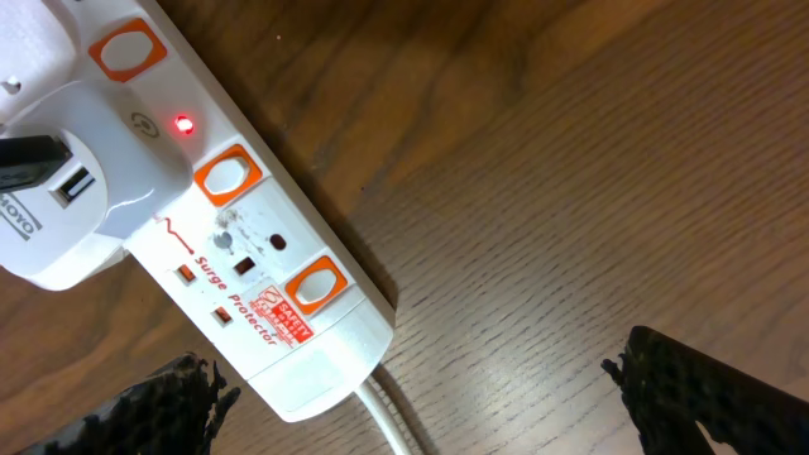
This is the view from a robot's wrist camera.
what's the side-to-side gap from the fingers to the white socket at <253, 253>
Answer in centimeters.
Best guess: 5.8 cm left.
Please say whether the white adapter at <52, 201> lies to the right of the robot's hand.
No
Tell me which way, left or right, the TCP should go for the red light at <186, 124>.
Left for the red light at <186, 124>.
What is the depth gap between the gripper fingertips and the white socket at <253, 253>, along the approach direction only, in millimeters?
Approximately 69 mm.
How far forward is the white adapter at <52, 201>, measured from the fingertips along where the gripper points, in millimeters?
About 42 mm, forward only.
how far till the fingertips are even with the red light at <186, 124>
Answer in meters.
0.079 m forward.
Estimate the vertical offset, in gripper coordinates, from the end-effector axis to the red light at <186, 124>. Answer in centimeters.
The up/down offset of the red light at <186, 124> from the tool axis, in gripper coordinates, is 4.3 cm up.
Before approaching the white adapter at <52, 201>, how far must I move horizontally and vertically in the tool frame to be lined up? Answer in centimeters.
Move the gripper 10.5 cm left and 2.7 cm up.
